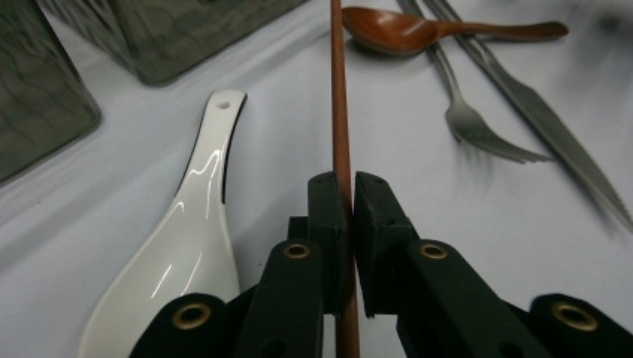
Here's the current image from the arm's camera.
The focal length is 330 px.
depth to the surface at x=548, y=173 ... 17.1 centimeters
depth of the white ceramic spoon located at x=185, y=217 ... 11.9 centimeters
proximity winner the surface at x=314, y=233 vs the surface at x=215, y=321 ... the surface at x=215, y=321
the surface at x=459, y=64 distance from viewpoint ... 20.7 centimeters
